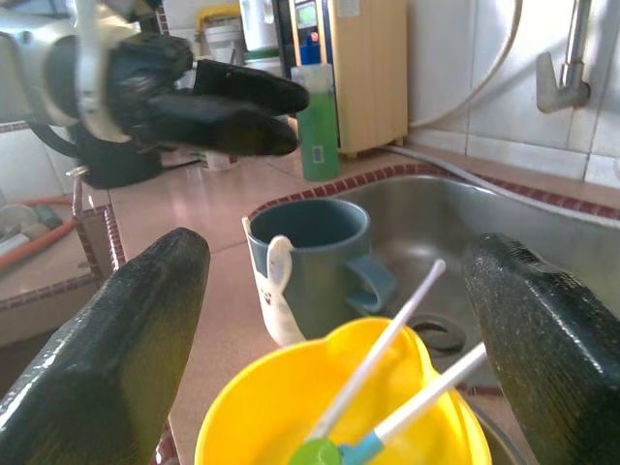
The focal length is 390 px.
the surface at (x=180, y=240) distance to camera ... 89mm
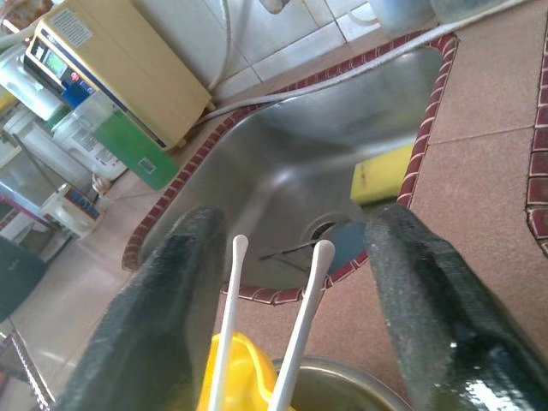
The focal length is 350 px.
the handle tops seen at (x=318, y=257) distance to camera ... 129mm
